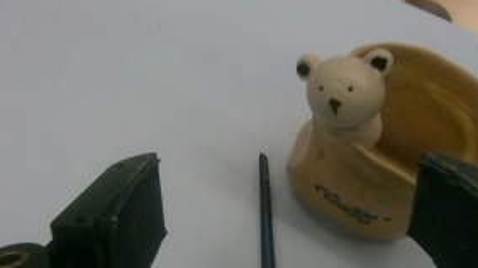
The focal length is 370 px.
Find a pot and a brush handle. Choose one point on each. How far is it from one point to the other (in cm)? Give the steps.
Pot: at (378, 168), depth ≈ 14.4 cm
Brush handle: at (268, 263), depth ≈ 19.9 cm
Offset across the image ≈ 6.4 cm
Depth offset = 19.9 − 14.4 = 5.5 cm
Total distance = √(offset across the image² + depth offset²) = √(6.4² + 5.5²) = 8.4 cm
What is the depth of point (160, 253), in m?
0.20
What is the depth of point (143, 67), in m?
0.25
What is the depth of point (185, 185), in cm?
21.8
